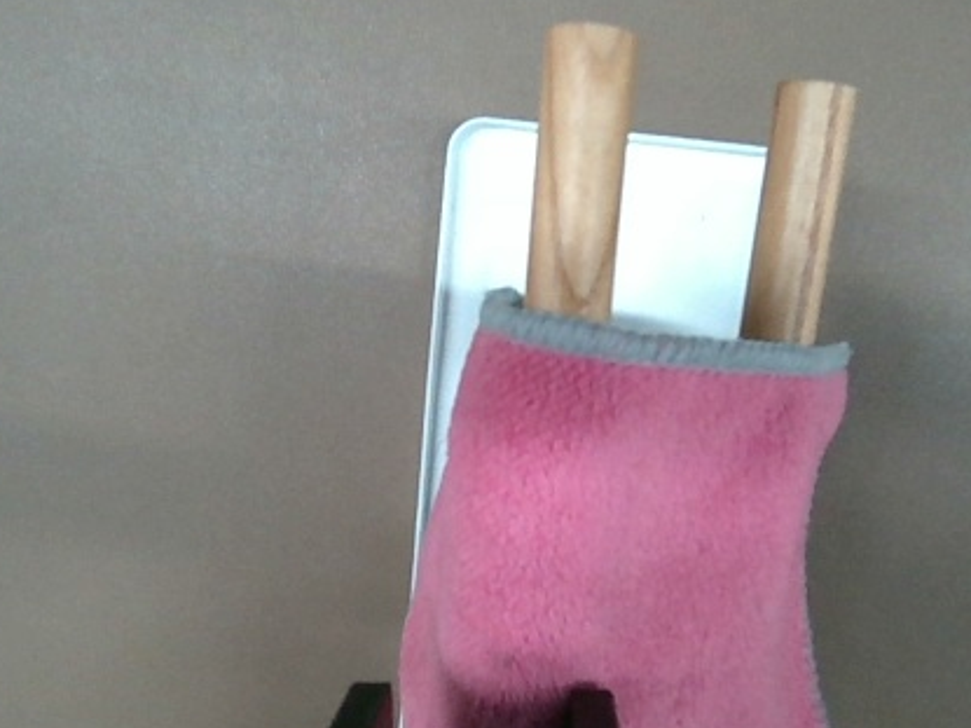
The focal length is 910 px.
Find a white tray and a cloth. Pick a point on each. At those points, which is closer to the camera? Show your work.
White tray: at (691, 197), depth ≈ 26.3 cm
Cloth: at (616, 534), depth ≈ 15.3 cm
Comparison: 15.3 < 26.3
Answer: cloth
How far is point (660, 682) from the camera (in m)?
0.165
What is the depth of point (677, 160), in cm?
26.2
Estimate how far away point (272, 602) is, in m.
0.297
